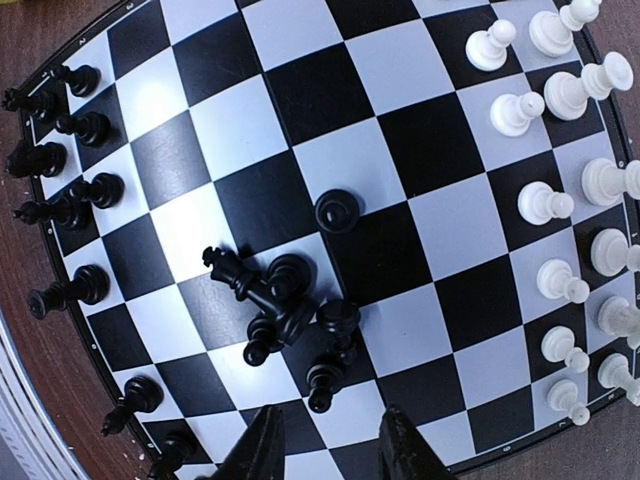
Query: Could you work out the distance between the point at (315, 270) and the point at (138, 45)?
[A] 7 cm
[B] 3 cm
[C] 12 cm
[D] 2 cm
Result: [C]
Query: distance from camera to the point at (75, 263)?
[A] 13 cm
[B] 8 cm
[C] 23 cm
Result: [A]
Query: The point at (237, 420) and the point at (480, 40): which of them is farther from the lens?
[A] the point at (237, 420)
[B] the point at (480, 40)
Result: [A]
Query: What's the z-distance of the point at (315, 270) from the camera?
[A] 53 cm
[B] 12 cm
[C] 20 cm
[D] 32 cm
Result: [B]
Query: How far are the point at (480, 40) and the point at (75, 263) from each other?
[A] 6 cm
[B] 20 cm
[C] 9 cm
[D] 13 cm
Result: [B]
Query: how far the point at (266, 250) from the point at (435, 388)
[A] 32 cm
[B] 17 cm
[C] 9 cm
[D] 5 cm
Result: [C]
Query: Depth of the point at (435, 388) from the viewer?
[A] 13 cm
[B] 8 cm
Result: [A]
